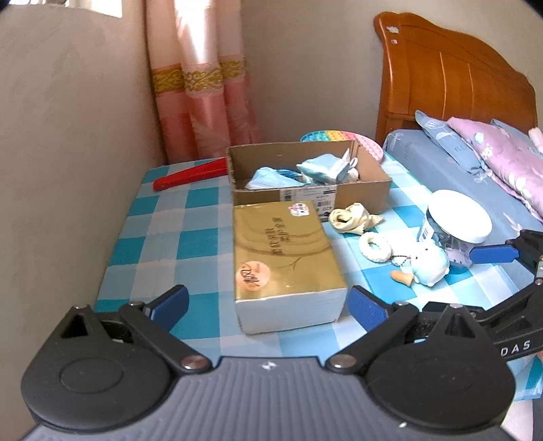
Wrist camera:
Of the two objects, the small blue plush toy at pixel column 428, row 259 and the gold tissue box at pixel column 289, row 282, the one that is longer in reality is the gold tissue box.
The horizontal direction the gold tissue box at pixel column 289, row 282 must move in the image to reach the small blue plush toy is right.
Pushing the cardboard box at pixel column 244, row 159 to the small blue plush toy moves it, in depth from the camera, closer
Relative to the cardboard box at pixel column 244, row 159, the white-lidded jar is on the right in the image.
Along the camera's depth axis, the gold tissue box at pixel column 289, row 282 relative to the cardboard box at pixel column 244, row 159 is closer.
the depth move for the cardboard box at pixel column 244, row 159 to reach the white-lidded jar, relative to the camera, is closer
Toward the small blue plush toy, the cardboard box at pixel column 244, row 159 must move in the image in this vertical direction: down.
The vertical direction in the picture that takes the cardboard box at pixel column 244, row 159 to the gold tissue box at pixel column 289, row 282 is down.
